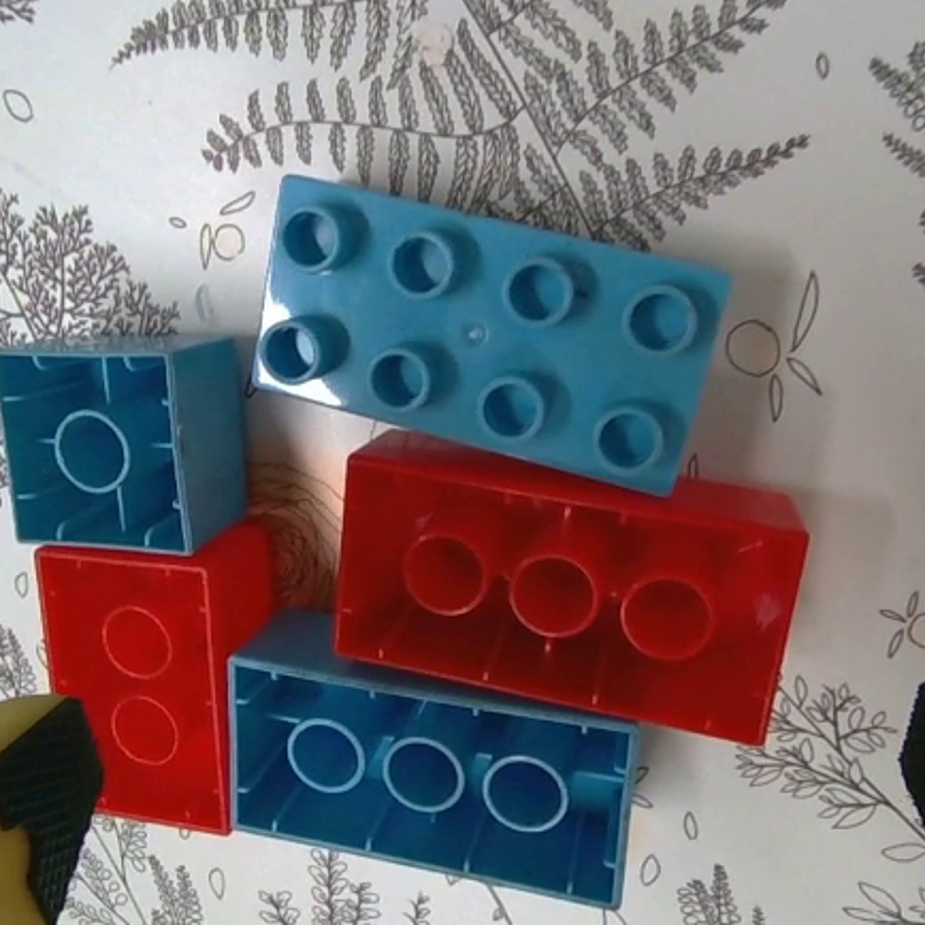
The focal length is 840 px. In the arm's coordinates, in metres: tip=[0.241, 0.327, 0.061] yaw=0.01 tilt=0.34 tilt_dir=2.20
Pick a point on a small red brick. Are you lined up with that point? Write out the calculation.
Small red brick: at (143, 668)
Going straight down, the gripper lands at: (536, 625)
Offset right in the picture: about -0.065 m
Offset up in the picture: about -0.012 m
Picture right, in the arm's axes = (cos(yaw), sin(yaw)) = (cos(0.01), sin(0.01)) = (1.000, 0.010)
Picture up, in the arm's axes = (-sin(yaw), cos(yaw)) = (-0.010, 1.000)
Move = offset right * picture right + offset up * picture up = -0.065 * (1.000, 0.010) + (-0.012) * (-0.010, 1.000) = (-0.065, -0.013) m
Goal = tip + move = (0.241, 0.327) + (-0.065, -0.013) = (0.176, 0.314) m
Distance to move = sqrt((-0.065)^2 + (-0.013)^2) = 0.066 m
Lined up (within 0.02 m)? 0.066 >= 0.02, so no
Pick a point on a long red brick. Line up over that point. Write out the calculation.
Long red brick: at (568, 578)
Going straight down, the gripper lands at: (536, 625)
Offset right in the picture: about 0.004 m
Offset up in the picture: about 0.006 m
Picture right, in the arm's axes = (cos(yaw), sin(yaw)) = (cos(0.01), sin(0.01)) = (1.000, 0.010)
Picture up, in the arm's axes = (-sin(yaw), cos(yaw)) = (-0.010, 1.000)
Move = offset right * picture right + offset up * picture up = 0.004 * (1.000, 0.010) + 0.006 * (-0.010, 1.000) = (0.004, 0.006) m
Goal = tip + move = (0.241, 0.327) + (0.004, 0.006) = (0.245, 0.333) m
Distance to move = sqrt(0.004^2 + 0.006^2) = 0.007 m
Lined up before moving (within 0.02 m)? 0.007 < 0.02, so yes
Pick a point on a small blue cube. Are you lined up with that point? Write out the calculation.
Small blue cube: at (116, 440)
Going straight down, the gripper lands at: (536, 625)
Offset right in the picture: about -0.070 m
Offset up in the picture: about 0.025 m
Picture right, in the arm's axes = (cos(yaw), sin(yaw)) = (cos(0.01), sin(0.01)) = (1.000, 0.010)
Picture up, in the arm's axes = (-sin(yaw), cos(yaw)) = (-0.010, 1.000)
Move = offset right * picture right + offset up * picture up = -0.070 * (1.000, 0.010) + 0.025 * (-0.010, 1.000) = (-0.070, 0.024) m
Goal = tip + move = (0.241, 0.327) + (-0.070, 0.024) = (0.171, 0.351) m
Distance to move = sqrt((-0.070)^2 + 0.024^2) = 0.074 m
Lined up (within 0.02 m)? 0.074 >= 0.02, so no
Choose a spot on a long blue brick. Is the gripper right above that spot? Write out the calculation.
Long blue brick: at (497, 329)
Going straight down, the gripper lands at: (536, 625)
Offset right in the picture: about -0.006 m
Offset up in the picture: about 0.043 m
Picture right, in the arm's axes = (cos(yaw), sin(yaw)) = (cos(0.01), sin(0.01)) = (1.000, 0.010)
Picture up, in the arm's axes = (-sin(yaw), cos(yaw)) = (-0.010, 1.000)
Move = offset right * picture right + offset up * picture up = -0.006 * (1.000, 0.010) + 0.043 * (-0.010, 1.000) = (-0.006, 0.043) m
Goal = tip + move = (0.241, 0.327) + (-0.006, 0.043) = (0.235, 0.370) m
Distance to move = sqrt((-0.006)^2 + 0.043^2) = 0.043 m
Lined up (within 0.02 m)? 0.043 >= 0.02, so no
